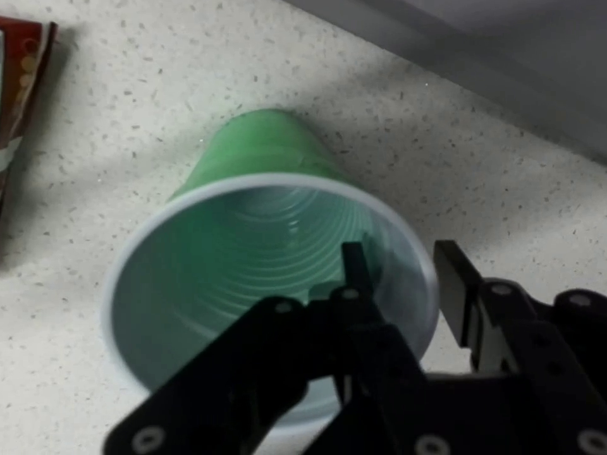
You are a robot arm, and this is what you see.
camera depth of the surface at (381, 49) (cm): 20.2
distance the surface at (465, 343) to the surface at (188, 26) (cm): 16.0
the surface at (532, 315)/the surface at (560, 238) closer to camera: surface at (532, 315)
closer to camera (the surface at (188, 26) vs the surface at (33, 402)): surface at (188, 26)
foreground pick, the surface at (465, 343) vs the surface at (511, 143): surface at (465, 343)
